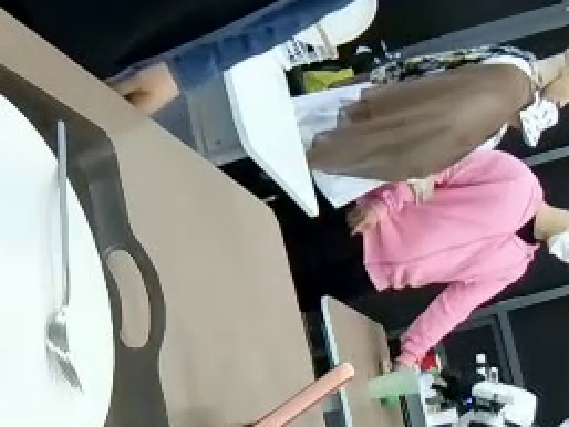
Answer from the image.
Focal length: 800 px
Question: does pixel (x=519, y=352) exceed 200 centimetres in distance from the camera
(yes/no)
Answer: yes

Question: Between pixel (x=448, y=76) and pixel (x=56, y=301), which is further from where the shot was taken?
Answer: pixel (x=448, y=76)

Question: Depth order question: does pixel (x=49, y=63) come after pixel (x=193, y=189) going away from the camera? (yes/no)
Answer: no

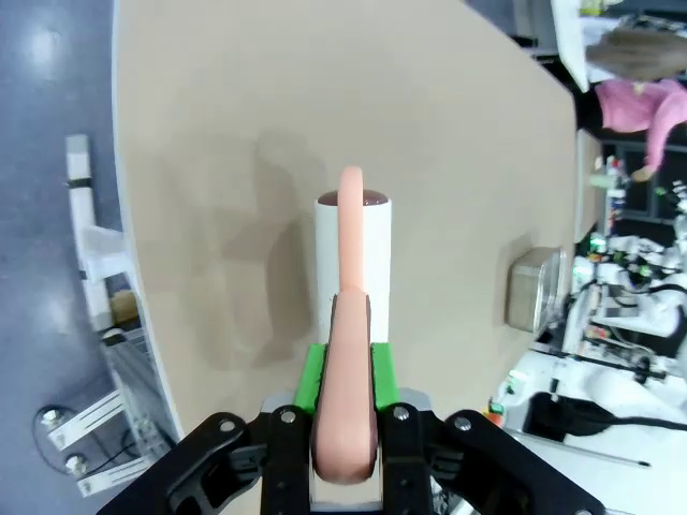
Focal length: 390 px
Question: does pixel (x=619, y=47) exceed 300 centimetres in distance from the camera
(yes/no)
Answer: no

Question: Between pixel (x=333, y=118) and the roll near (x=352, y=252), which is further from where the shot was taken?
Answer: pixel (x=333, y=118)

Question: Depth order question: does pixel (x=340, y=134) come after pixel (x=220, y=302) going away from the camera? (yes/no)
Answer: yes

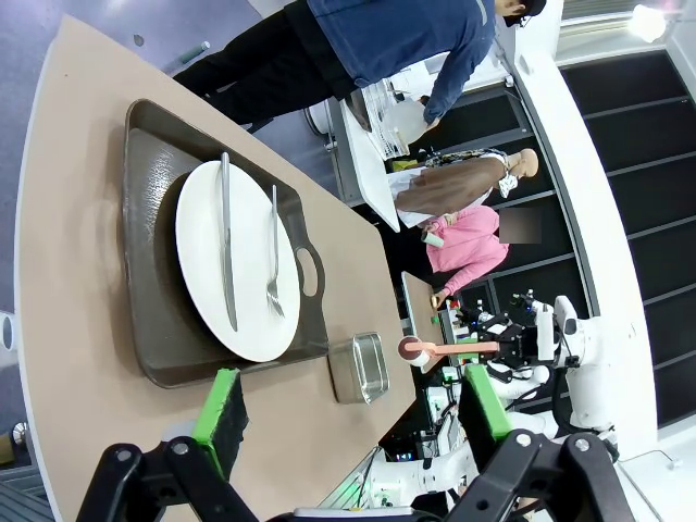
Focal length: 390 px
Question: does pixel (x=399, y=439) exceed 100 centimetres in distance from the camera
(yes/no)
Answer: yes

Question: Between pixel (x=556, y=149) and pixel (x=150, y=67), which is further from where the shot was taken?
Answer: pixel (x=556, y=149)

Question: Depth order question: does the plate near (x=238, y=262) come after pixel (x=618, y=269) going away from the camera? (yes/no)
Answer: no

